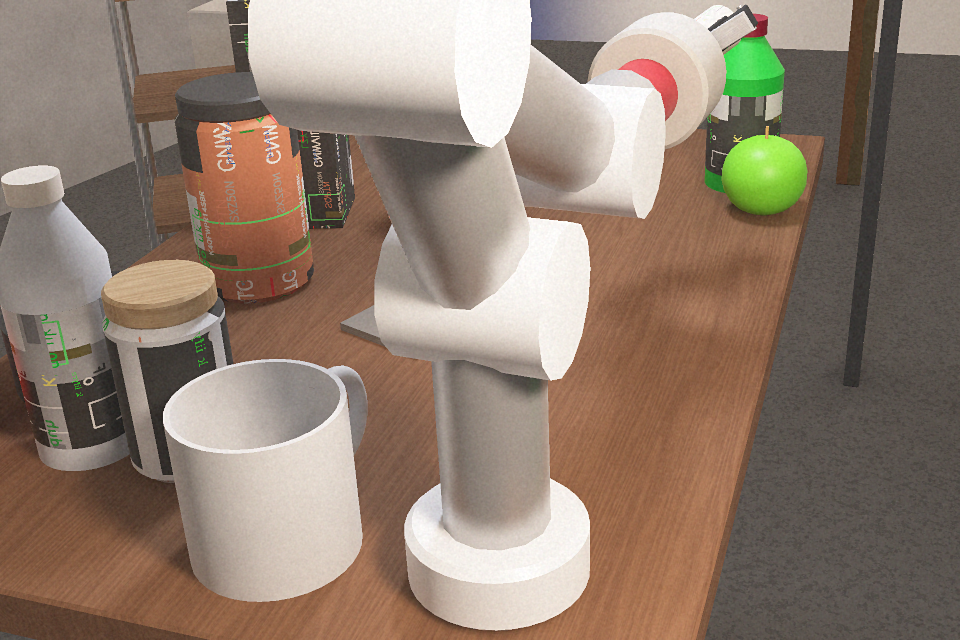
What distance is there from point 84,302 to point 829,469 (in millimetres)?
1869

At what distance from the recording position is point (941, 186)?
3.54 metres

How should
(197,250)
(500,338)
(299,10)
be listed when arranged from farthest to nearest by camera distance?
(197,250) → (500,338) → (299,10)

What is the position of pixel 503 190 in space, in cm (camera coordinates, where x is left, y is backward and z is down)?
(-0.9, -44.7, -4.9)

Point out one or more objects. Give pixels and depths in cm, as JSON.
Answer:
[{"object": "mug", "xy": [274, 492], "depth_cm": 54.9}]

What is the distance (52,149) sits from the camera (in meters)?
3.79

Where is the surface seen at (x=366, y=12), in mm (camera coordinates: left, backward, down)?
(35, -369, -96)

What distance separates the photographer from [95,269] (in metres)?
0.65

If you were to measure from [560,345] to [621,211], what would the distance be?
137 mm

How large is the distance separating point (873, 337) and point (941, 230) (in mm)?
696

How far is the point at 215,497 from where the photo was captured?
1.807ft

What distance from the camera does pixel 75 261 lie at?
0.64 meters

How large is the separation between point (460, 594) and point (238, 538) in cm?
10.9

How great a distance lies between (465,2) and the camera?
0.36 m

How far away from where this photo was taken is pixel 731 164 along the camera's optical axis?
0.96 metres

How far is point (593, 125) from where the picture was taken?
0.55m

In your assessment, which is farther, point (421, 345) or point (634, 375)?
point (634, 375)

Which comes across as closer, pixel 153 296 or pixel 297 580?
pixel 297 580
